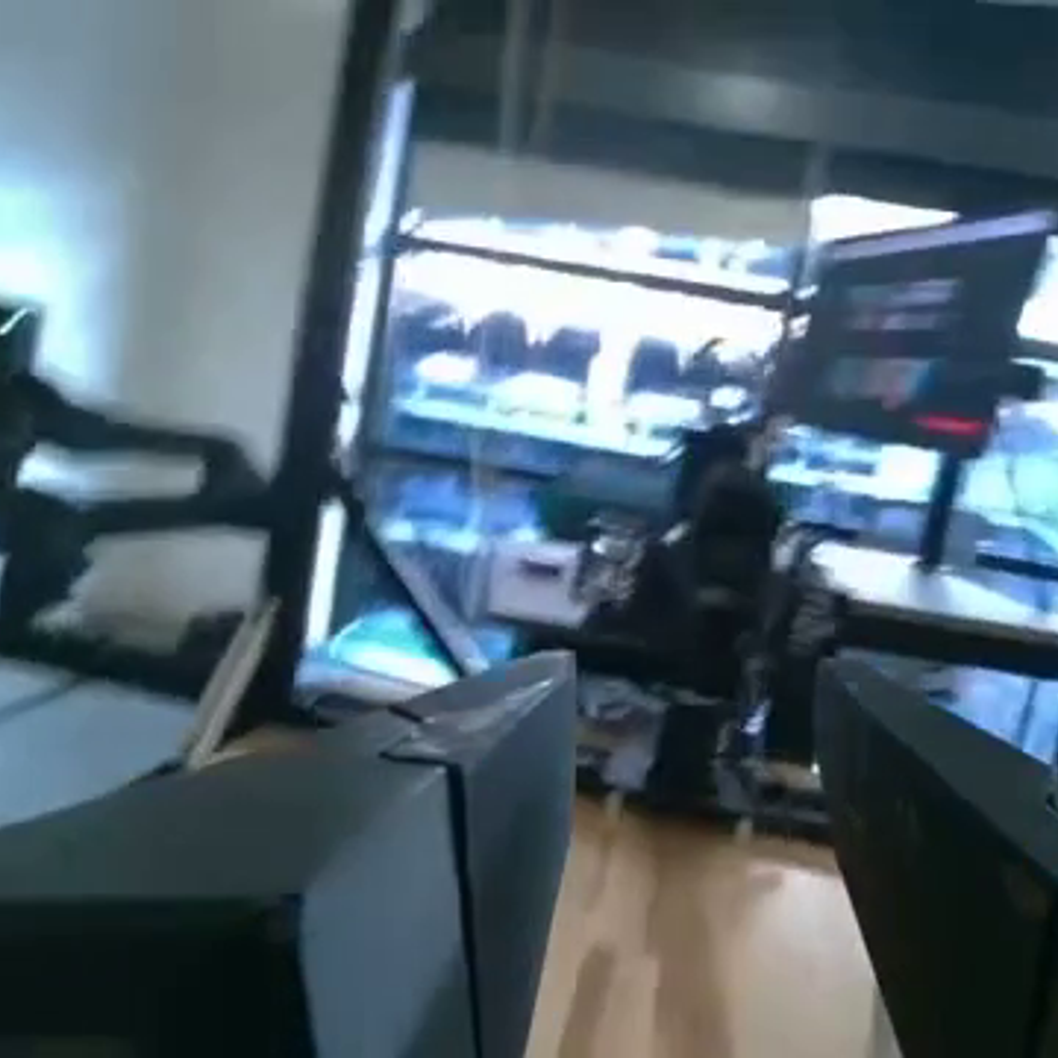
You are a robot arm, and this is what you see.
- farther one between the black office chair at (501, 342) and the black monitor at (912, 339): the black office chair
